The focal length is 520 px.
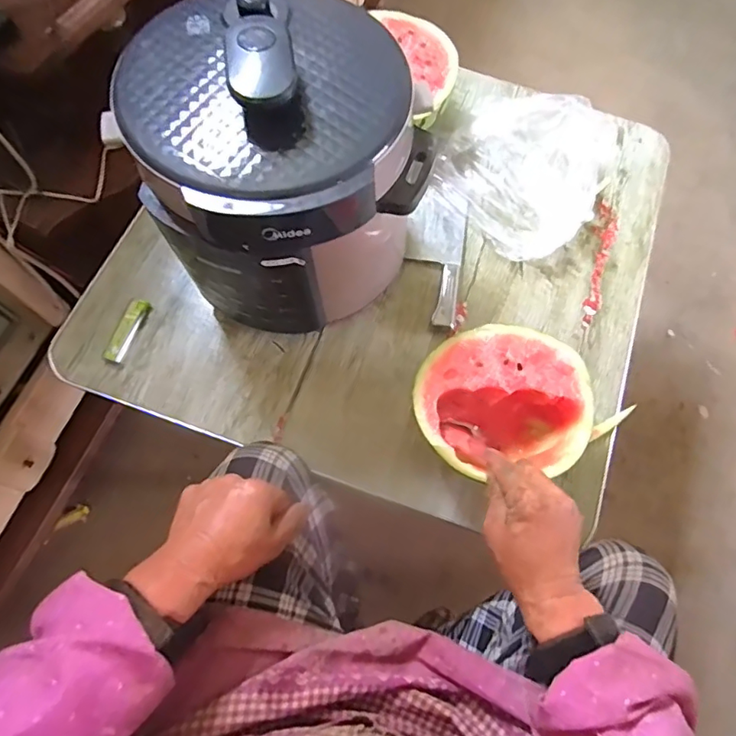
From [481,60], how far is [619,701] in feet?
4.90

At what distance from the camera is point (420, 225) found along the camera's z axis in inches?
27.58

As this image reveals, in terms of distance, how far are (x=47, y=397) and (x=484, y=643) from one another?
2.384 feet

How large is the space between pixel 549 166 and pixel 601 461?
40.2 centimetres

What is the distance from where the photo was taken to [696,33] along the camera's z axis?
1.50m

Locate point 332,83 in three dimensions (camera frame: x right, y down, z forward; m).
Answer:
(-0.029, -0.247, 0.456)

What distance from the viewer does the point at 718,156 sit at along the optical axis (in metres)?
1.28

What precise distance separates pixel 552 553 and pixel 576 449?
6.00 inches

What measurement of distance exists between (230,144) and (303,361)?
0.845 feet

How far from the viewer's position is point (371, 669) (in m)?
0.45

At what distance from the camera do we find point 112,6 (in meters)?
0.66

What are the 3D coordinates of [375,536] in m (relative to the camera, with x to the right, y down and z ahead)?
(0.018, 0.317, 0.982)

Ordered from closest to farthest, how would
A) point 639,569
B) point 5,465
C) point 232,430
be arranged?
point 639,569
point 232,430
point 5,465

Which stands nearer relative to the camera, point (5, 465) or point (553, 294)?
point (553, 294)

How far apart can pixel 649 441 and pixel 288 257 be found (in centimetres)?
90.6

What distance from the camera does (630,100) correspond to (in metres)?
1.38

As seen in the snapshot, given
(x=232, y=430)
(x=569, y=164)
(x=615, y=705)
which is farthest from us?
(x=569, y=164)

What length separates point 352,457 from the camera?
1.971 feet

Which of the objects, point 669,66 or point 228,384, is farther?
point 669,66

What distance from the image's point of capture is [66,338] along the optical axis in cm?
65.7

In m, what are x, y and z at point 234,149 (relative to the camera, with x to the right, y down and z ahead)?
(-0.117, -0.195, 0.475)

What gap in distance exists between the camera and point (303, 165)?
43.4 cm

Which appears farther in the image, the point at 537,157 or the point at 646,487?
the point at 646,487
